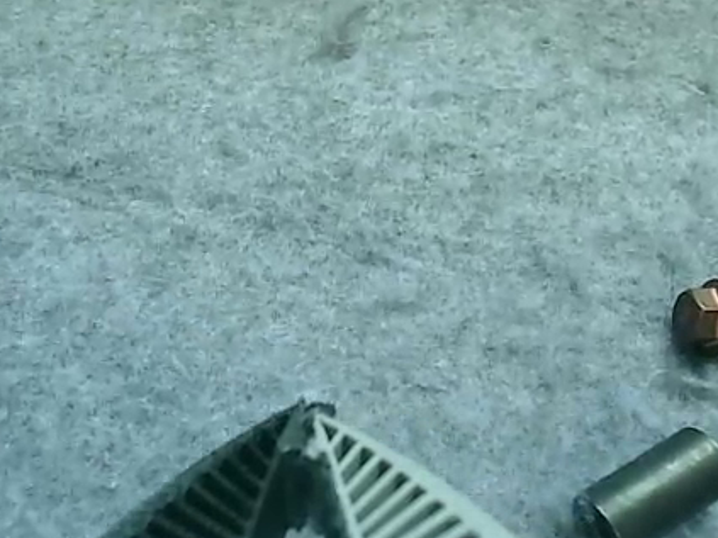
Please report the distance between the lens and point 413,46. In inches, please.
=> I'd estimate 10.2 in.
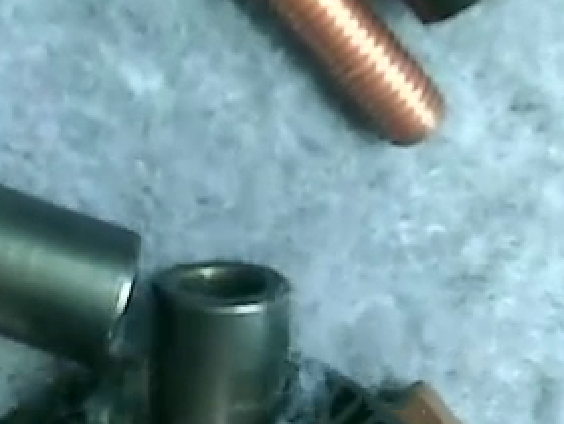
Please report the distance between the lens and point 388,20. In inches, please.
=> I'd estimate 4.6 in.
